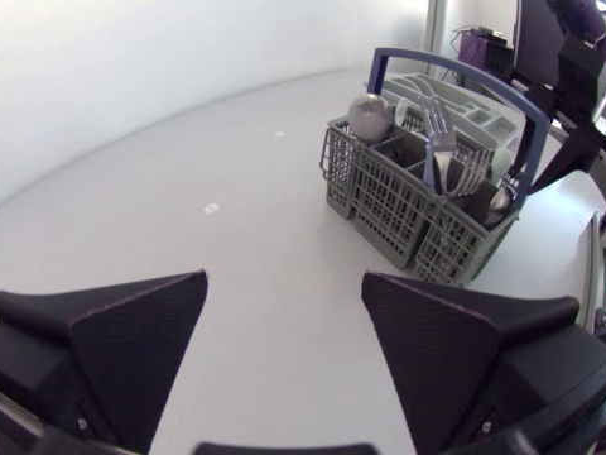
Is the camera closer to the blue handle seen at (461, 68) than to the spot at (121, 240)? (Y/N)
Y
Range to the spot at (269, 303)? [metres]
0.286m
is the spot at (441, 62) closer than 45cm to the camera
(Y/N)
Y
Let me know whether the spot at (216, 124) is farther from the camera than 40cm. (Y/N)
Y
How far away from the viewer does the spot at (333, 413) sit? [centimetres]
20.8cm
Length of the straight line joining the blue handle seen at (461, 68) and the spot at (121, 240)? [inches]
18.4in
